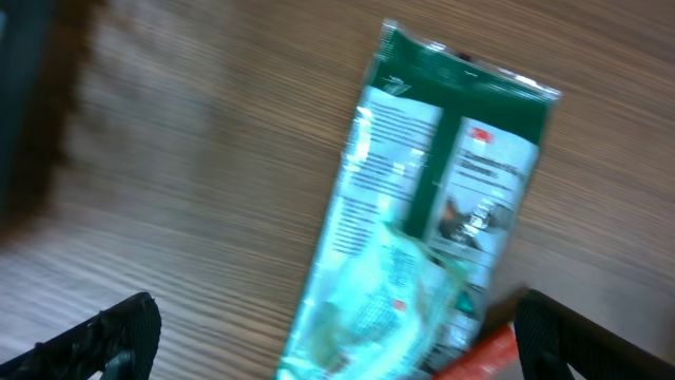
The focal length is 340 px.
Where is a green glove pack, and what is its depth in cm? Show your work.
Position in the image: (441, 154)
Opposite edges: (331, 198), (499, 255)
Span in pixels = √((499 − 331)² + (255 − 198)²) = 177 px
Actual span ≈ 12.3 cm
Distance = focal length × actual span ÷ span in pixels = 340 × 12.3 ÷ 177 = 23.6 cm
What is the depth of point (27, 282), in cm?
22.9
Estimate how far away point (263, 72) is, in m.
0.237
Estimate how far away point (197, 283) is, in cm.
23.7
